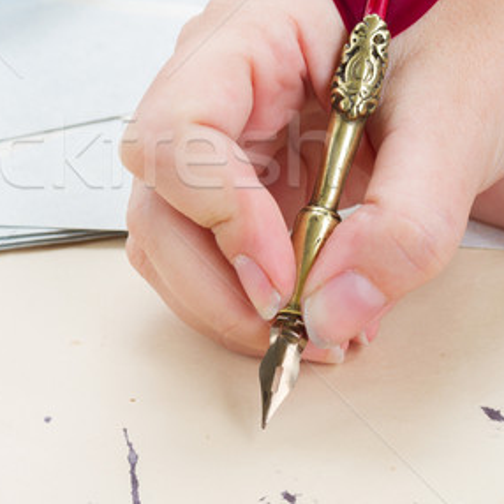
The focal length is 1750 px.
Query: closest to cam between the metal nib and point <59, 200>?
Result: the metal nib
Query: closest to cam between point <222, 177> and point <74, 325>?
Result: point <222, 177>
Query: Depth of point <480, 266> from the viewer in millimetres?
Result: 349 mm
